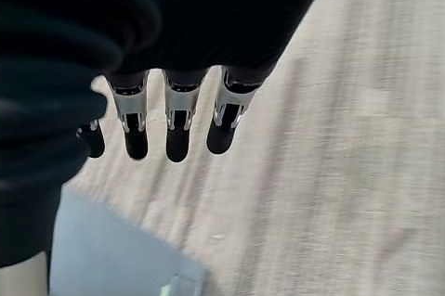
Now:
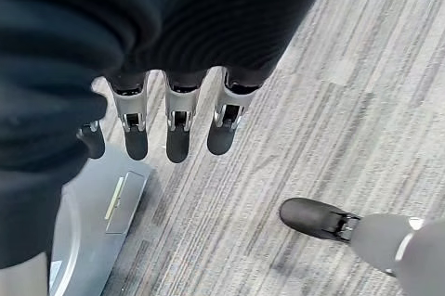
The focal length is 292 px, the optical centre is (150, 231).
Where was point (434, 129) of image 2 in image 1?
out of view
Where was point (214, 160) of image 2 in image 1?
[304, 244]
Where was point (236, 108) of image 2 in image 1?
on the gripper
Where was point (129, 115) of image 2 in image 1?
on the gripper
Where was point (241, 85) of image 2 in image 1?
on the gripper
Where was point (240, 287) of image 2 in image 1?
out of view
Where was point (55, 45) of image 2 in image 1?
on the gripper
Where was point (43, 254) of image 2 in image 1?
on the gripper
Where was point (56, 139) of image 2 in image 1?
on the gripper
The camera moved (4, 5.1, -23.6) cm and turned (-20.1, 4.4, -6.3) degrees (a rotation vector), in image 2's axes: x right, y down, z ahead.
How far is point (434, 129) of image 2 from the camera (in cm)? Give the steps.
Match in image 1: out of view, so can't triangulate
Depth ≈ 49.0 cm
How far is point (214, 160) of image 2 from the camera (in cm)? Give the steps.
Match in image 1: (304, 244)
Lens distortion: small
With the camera's turn undone = (304, 244) rotated by (20.1, -4.4, 6.3) degrees = (285, 156)
Parallax in x = 285 − 214 = 71 px
Pixels from centre = 285 − 150 = 135 px
Depth = (focal length × move right − pixels from centre × move ahead) ÷ parallax = (292 × 4 − 135 × (-23.6)) ÷ 71 = (1168 − (-3186)) ÷ 71 = 4354 ÷ 71 = 61.3 cm
